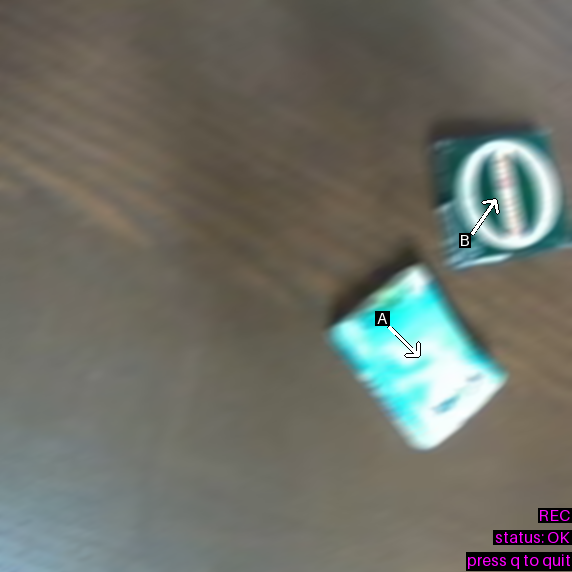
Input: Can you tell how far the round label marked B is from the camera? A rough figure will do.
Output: approximately 39 cm
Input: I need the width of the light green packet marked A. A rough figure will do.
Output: approximately 5 cm
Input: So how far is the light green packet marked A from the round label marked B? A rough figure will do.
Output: approximately 9 cm
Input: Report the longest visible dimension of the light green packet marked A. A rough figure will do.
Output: approximately 8 cm
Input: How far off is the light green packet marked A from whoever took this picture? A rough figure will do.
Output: approximately 36 cm
